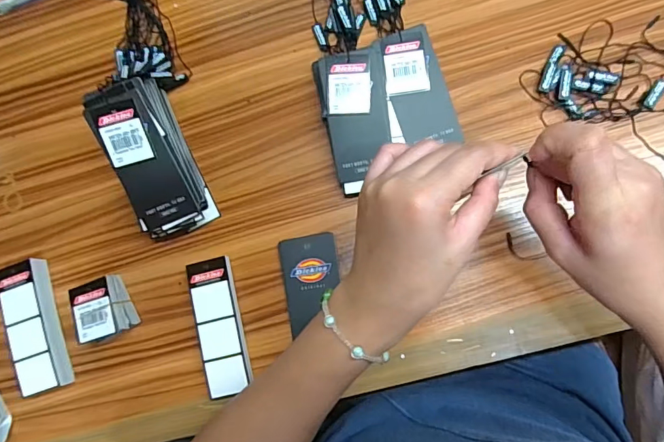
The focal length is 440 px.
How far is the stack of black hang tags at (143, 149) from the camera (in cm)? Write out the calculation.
Opposite edges: (110, 80), (186, 233)
True size ≈ 14.9 cm
Size in the image = √((186 - 110)² + (233 - 80)²) = 171 px
Distance = focal length · true size / size in the image = 440 · 14.9 / 171 = 38.3 cm
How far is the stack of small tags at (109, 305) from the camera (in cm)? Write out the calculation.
Opposite edges: (75, 333), (136, 309)
True size ≈ 5.9 cm
Size in the image = √((136 - 75)² + (333 - 309)²) = 66 px
Distance = focal length · true size / size in the image = 440 · 5.9 / 66 = 39.3 cm
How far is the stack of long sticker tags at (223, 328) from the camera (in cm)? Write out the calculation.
Opposite edges: (205, 260), (232, 396)
True size ≈ 12.3 cm
Size in the image = √((232 - 205)² + (396 - 260)²) = 139 px
Distance = focal length · true size / size in the image = 440 · 12.3 / 139 = 38.9 cm
